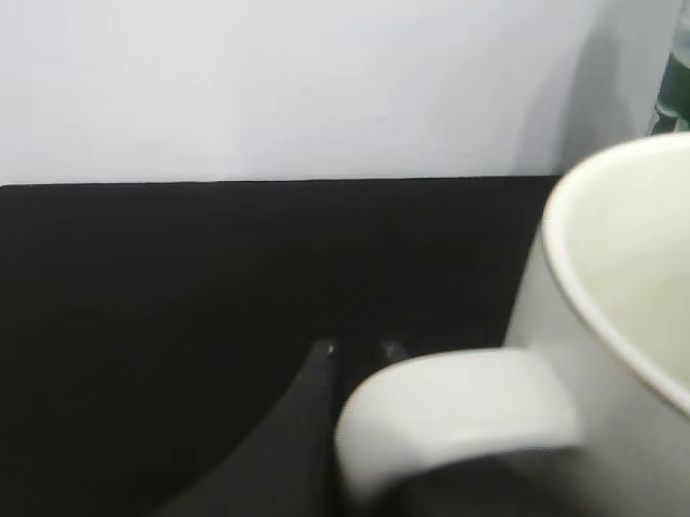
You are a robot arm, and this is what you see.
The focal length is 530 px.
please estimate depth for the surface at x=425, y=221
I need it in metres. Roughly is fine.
Approximately 0.24 m.
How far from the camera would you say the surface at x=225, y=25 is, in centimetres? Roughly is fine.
About 23 cm from the camera.
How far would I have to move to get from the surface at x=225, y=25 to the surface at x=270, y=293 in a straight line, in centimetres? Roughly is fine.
It comes to 12 cm.
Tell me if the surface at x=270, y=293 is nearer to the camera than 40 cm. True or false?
true
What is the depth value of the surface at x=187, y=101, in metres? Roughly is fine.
0.25 m from the camera.
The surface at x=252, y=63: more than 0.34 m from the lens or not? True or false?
false
